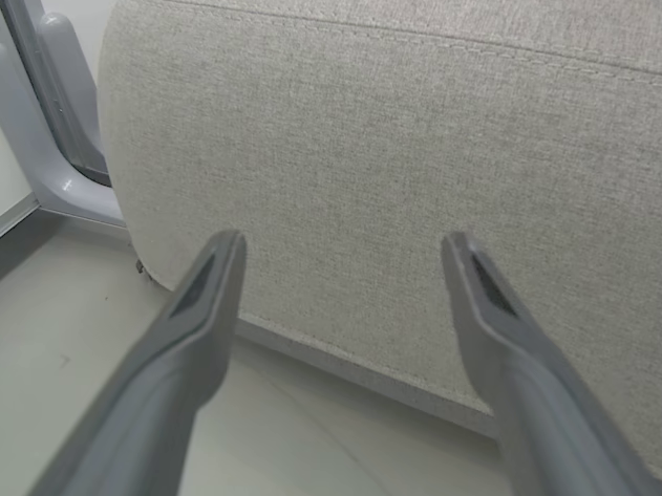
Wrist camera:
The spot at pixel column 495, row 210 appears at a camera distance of 0.232 m.
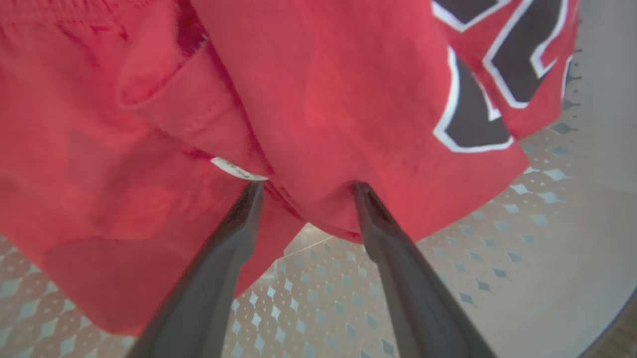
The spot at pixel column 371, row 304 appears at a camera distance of 0.133 m.
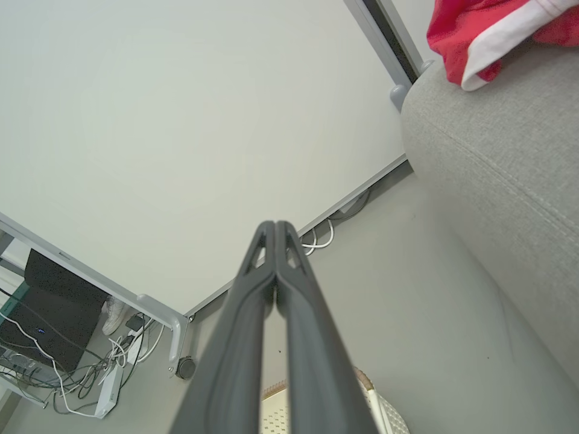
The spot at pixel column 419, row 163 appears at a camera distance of 0.414 m.
